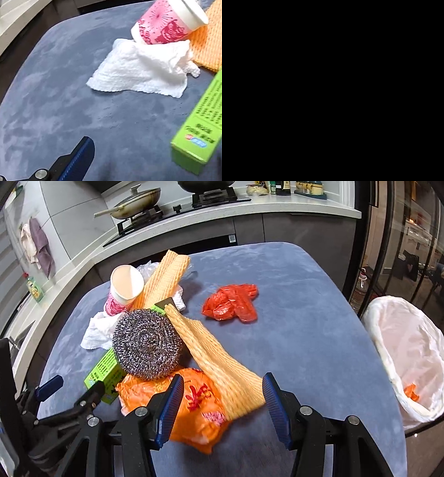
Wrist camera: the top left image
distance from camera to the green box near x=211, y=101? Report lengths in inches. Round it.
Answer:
Roughly 5in
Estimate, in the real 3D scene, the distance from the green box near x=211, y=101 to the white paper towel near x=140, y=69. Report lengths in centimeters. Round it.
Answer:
Roughly 9cm
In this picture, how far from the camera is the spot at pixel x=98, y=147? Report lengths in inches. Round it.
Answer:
Roughly 7in
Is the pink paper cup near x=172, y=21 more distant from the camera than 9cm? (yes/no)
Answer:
Yes
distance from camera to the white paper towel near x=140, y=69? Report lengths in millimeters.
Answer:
Roughly 189mm
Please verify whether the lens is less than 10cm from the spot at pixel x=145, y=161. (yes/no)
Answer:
No
